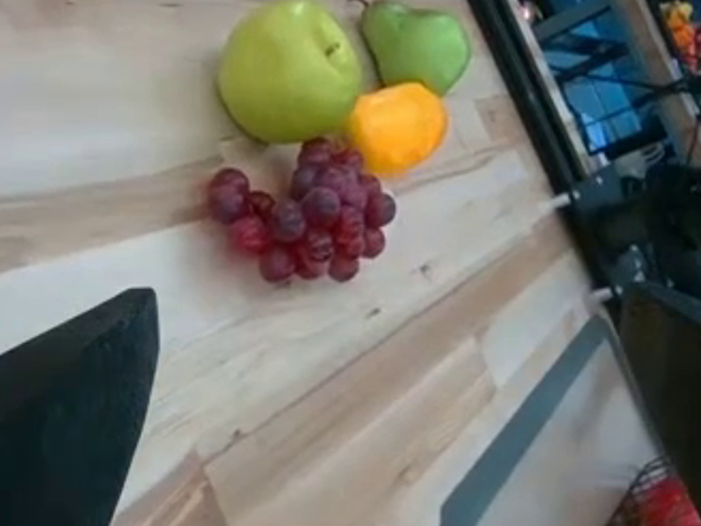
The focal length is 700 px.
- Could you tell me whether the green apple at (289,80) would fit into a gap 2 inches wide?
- Nope
